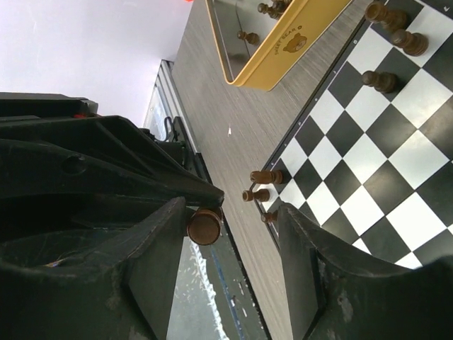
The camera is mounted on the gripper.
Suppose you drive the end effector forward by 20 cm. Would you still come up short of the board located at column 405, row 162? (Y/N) N.
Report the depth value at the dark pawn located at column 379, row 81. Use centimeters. 23.3 cm.
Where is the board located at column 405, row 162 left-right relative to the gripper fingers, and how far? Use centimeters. Right: 13.1 cm.
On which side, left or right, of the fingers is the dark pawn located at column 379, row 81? Right.
